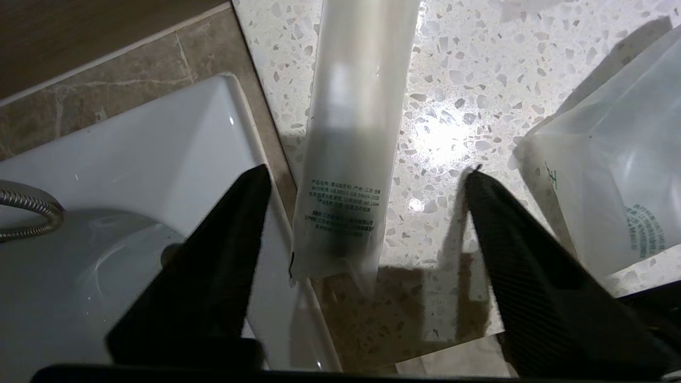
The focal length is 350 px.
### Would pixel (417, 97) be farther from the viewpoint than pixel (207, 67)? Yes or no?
No.

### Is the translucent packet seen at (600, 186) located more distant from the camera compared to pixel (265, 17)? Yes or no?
No.

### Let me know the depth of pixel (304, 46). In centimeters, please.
Approximately 13.0 cm.

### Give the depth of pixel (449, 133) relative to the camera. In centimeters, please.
Approximately 12.8 cm.

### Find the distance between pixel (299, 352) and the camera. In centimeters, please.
Approximately 40.4 cm.

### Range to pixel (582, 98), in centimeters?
Approximately 12.4 cm.

